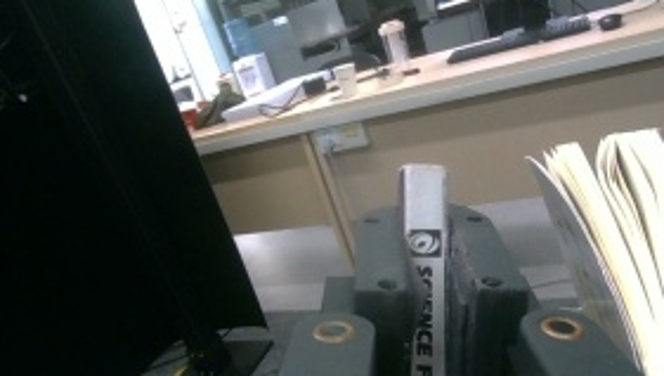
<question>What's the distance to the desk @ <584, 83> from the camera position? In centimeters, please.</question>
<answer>130 cm</answer>
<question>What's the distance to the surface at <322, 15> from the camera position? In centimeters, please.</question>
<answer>446 cm</answer>
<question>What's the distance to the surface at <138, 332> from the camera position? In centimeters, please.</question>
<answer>170 cm</answer>
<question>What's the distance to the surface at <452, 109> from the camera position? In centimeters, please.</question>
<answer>147 cm</answer>
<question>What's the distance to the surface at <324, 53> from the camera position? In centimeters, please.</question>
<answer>448 cm</answer>
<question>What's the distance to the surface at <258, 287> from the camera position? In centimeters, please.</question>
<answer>230 cm</answer>
